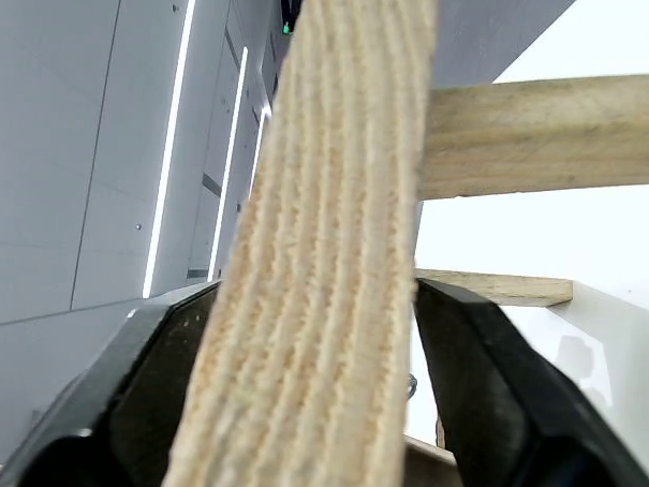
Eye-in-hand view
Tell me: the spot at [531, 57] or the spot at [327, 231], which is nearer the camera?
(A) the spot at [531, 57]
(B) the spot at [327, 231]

B

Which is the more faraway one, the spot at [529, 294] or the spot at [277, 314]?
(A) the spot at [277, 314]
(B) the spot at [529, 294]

B

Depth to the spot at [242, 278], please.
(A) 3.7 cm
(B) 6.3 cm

B

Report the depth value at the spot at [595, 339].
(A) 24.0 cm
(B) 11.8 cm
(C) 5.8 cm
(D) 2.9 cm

A

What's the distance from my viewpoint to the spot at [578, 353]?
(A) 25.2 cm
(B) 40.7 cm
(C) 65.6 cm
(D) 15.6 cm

A

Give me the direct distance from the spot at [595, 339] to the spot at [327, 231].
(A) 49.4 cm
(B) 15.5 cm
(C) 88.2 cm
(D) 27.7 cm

D

